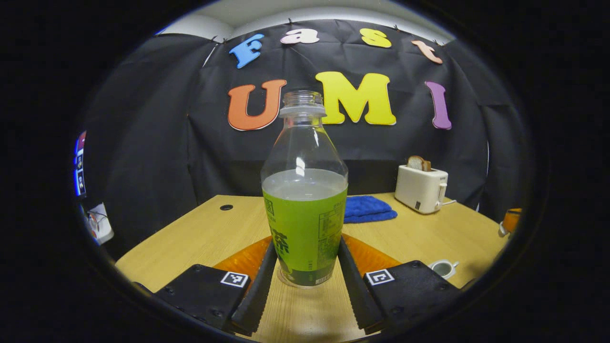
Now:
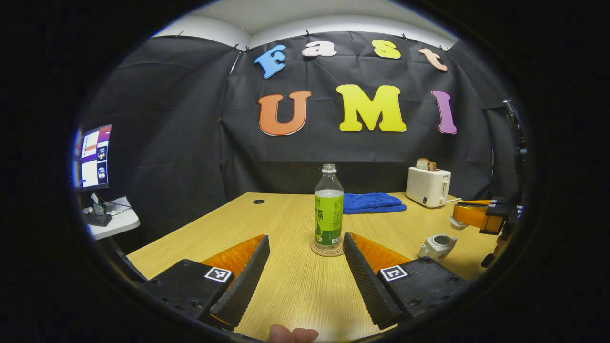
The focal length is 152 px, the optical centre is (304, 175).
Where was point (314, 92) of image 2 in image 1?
[290, 81]
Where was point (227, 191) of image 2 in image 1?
[197, 194]
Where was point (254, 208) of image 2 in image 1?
[220, 216]
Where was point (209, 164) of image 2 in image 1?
[178, 165]
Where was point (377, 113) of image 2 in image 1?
[362, 103]
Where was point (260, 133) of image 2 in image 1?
[228, 128]
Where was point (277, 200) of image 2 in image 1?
[246, 206]
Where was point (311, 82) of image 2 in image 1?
[288, 70]
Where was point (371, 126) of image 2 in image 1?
[355, 118]
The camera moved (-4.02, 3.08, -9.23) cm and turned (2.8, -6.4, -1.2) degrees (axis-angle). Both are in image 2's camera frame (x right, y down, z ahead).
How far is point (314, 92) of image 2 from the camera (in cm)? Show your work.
Same point in image 1: (290, 81)
Lens distortion: too large to triangulate
Depth ~ 67.5 cm
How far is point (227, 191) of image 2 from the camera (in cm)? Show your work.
Same point in image 1: (197, 194)
Lens distortion: too large to triangulate
Depth ~ 80.1 cm
